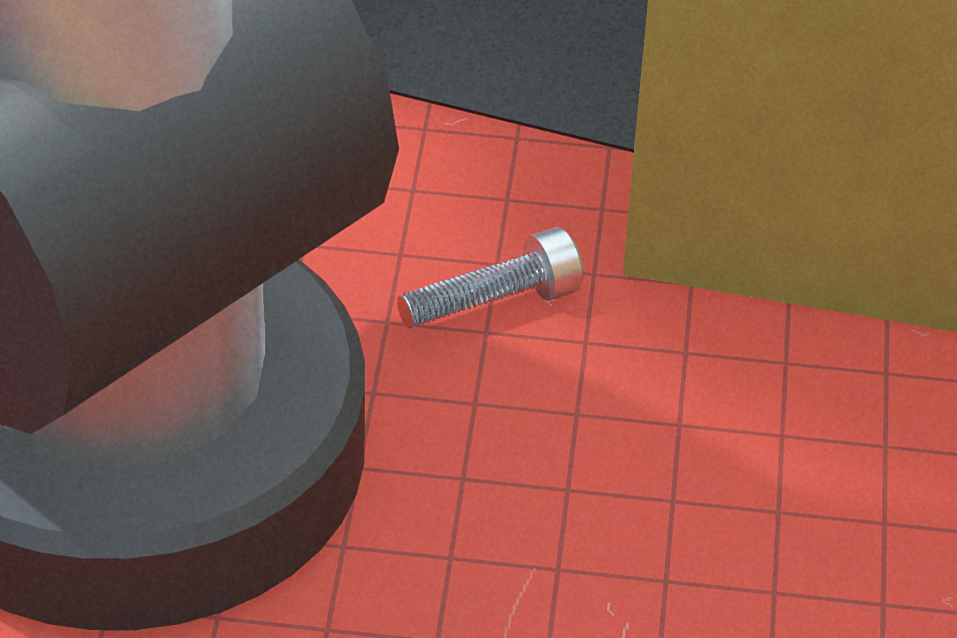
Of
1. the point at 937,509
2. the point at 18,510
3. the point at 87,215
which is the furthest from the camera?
the point at 937,509

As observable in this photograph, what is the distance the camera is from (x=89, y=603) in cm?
69.1

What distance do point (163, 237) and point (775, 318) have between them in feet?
0.73

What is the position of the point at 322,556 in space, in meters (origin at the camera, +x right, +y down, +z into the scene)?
(-0.040, 0.061, 0.723)

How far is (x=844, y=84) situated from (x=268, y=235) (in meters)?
0.17

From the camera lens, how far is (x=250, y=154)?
64.0 cm

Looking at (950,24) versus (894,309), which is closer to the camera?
(950,24)

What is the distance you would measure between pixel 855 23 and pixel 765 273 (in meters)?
0.09

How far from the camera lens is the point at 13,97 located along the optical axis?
0.61 m

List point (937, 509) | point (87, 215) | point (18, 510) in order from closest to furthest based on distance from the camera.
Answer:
1. point (87, 215)
2. point (18, 510)
3. point (937, 509)

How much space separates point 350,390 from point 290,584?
0.05 meters

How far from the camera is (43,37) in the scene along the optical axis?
60.8 cm

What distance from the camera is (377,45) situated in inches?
34.19

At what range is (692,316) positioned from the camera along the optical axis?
0.79 m

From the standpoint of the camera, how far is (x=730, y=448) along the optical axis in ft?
2.48

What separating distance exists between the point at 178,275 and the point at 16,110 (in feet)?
0.17

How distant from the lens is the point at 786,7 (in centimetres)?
72.3

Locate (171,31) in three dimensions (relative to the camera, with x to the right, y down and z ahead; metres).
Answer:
(-0.067, -0.063, 0.620)

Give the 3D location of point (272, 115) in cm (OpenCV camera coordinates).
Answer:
(-4.7, -4.6, 64.4)

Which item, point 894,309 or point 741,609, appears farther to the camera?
point 894,309

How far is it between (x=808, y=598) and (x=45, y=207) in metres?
0.23

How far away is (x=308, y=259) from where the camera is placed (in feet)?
2.63

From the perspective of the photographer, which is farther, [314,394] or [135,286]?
[314,394]
